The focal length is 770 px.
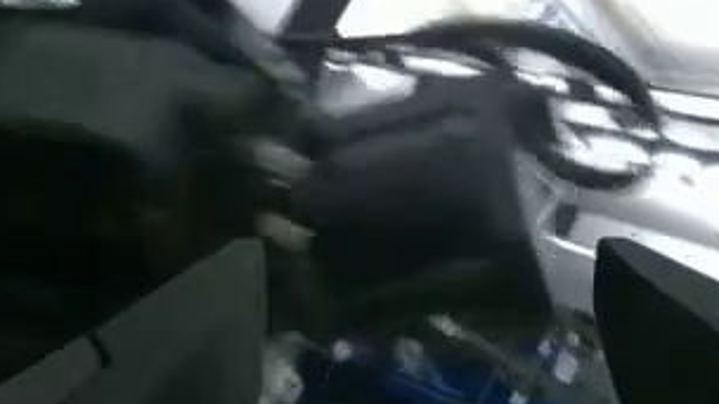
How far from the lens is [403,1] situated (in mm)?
3638

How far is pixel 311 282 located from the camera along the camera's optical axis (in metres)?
0.21

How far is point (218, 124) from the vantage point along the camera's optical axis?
6.12 inches

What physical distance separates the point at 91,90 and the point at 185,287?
0.08 metres

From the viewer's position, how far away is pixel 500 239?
20.3 cm

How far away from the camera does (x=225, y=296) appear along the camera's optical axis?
0.09m

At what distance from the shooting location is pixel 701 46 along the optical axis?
10.514 ft

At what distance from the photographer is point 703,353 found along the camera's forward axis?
0.261ft

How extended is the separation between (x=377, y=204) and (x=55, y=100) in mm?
91

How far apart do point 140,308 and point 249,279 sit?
0.051ft

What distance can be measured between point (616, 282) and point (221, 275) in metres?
0.05

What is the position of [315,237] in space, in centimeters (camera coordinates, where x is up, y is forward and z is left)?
(-0.9, 21.3, 1.2)

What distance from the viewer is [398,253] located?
20.8cm

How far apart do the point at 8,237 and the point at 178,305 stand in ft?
0.29

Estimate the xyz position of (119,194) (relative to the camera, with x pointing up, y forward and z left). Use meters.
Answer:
(0.002, 0.146, 0.045)

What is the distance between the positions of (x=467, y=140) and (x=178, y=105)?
0.09 m

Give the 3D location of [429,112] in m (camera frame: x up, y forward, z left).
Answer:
(0.026, 0.221, -0.020)

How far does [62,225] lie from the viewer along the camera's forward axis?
152 millimetres
